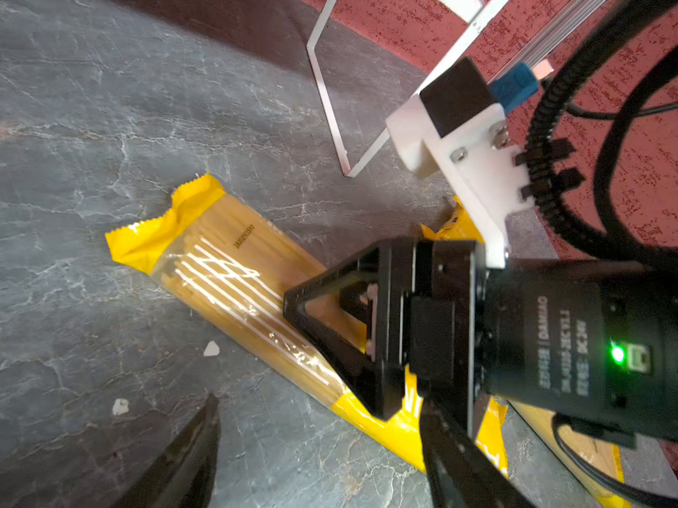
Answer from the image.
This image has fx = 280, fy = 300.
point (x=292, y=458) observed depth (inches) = 7
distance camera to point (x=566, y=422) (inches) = 4
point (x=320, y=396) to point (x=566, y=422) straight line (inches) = 5
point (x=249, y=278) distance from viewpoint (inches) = 7
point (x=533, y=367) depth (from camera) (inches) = 4
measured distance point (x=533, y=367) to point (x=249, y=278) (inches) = 5
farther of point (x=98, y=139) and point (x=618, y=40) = point (x=98, y=139)
